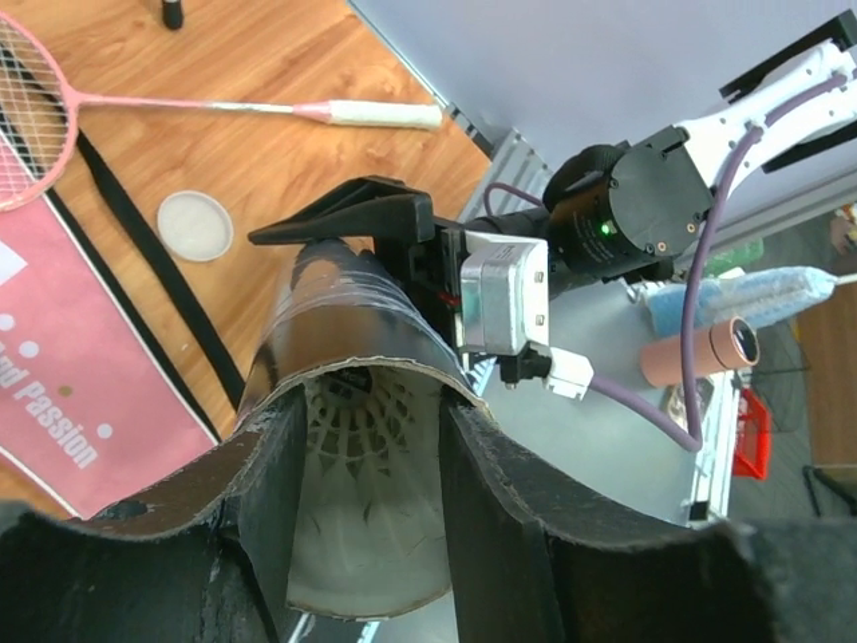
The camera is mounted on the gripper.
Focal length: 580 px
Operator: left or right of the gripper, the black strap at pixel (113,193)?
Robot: left
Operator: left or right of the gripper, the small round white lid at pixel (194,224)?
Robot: left
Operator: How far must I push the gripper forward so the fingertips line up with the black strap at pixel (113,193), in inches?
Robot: 11.6
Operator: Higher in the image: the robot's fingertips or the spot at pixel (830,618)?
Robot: the robot's fingertips
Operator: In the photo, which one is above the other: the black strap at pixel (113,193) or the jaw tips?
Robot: the black strap at pixel (113,193)
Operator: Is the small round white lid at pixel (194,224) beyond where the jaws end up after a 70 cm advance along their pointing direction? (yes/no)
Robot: no
